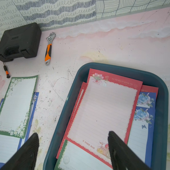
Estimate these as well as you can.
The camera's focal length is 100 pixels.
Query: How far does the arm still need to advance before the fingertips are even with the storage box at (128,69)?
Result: 21.0 cm
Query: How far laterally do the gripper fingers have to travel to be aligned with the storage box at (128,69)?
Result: Right by 16.6 cm
